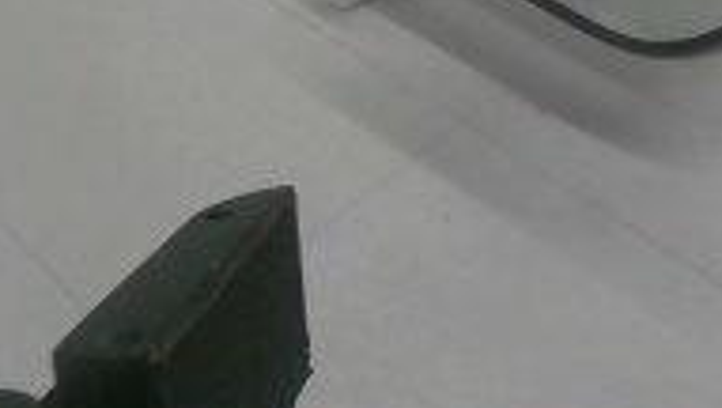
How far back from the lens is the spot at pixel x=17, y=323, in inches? 7.1 in.
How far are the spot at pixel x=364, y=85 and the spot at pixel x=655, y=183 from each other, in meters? 0.080 m.
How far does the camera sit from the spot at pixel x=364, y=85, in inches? 8.7 in.
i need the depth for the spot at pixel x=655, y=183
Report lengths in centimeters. 18.9 cm.
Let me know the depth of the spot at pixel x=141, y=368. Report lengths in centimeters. 6.9 cm.
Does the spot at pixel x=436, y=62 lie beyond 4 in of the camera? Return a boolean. True
